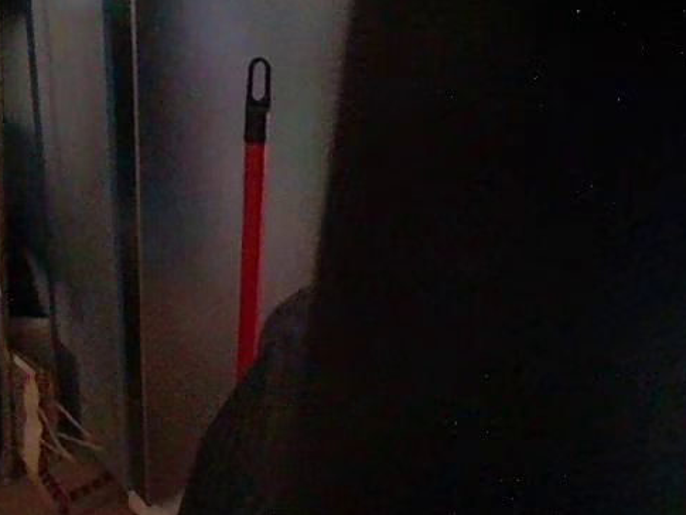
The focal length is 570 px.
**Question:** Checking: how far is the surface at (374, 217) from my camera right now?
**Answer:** 1.8in.

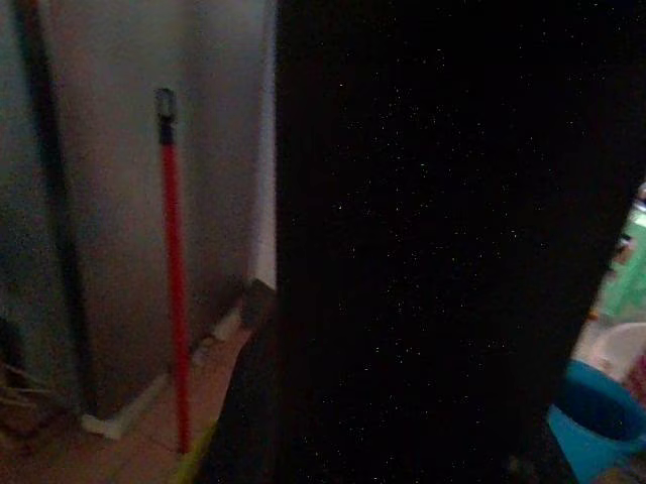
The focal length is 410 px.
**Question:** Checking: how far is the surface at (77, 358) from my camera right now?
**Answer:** 32.1in.

